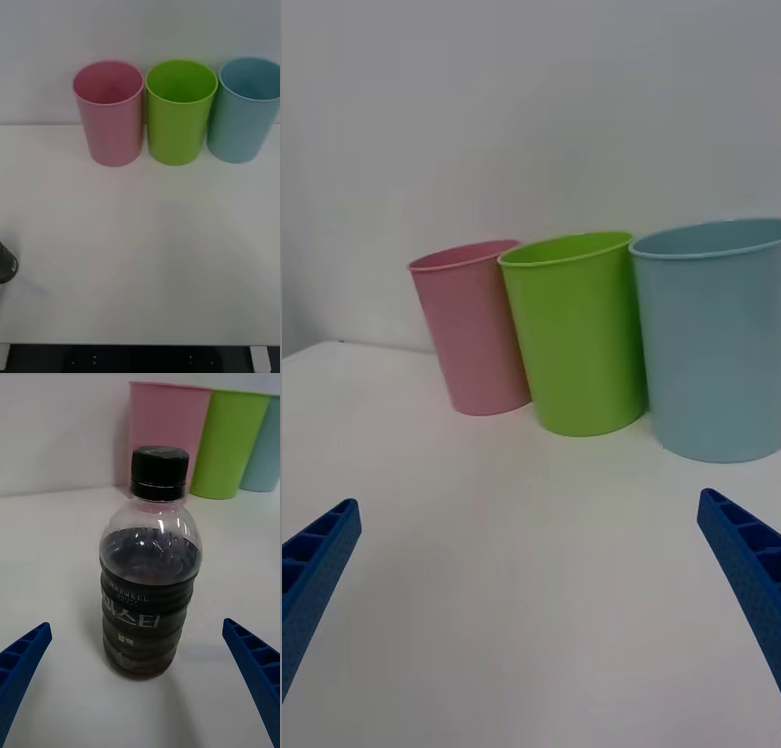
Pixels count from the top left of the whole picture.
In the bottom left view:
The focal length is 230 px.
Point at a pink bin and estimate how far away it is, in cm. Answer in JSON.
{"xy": [167, 433], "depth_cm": 42.7}
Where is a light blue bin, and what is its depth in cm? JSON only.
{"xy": [262, 450], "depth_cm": 58.4}
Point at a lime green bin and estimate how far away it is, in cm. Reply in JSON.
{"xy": [237, 445], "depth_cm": 51.0}
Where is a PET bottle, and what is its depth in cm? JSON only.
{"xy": [150, 573], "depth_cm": 13.1}
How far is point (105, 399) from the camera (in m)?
0.492
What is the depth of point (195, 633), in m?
0.243
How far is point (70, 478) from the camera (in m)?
0.554
